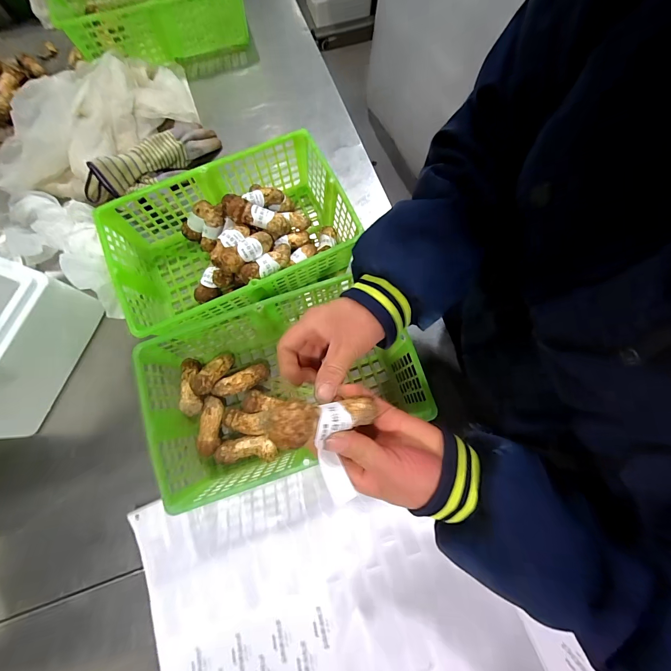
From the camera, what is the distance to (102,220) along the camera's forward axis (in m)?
0.46

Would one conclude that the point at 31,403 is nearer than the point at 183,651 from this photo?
No

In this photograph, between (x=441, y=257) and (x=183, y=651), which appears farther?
(x=183, y=651)

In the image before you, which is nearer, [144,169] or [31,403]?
[31,403]

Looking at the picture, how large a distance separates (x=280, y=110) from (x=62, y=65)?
0.45 meters

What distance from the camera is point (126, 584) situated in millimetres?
442

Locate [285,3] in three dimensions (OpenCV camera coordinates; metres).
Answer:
(-0.107, -0.716, 0.692)

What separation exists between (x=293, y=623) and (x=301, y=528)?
0.11 meters

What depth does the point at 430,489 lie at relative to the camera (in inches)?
9.09

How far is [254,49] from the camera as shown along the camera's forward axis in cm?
65.2

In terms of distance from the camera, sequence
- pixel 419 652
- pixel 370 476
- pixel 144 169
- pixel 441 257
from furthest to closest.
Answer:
pixel 144 169 → pixel 419 652 → pixel 441 257 → pixel 370 476

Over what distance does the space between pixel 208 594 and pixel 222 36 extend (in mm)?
958

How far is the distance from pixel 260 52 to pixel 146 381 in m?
0.69

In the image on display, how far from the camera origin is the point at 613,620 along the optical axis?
20.3 cm

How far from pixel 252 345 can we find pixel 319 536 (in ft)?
0.95

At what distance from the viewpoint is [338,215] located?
19.90 inches

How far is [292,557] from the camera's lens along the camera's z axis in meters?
0.44

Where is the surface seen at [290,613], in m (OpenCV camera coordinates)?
(-0.059, 0.364, 0.420)

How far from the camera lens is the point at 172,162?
571 millimetres

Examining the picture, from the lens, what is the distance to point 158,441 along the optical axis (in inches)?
15.76

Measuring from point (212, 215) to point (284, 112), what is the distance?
300mm

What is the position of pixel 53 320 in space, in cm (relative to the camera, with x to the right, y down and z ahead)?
(-42.0, -2.3, 47.7)

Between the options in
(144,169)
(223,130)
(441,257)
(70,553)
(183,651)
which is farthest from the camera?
(223,130)
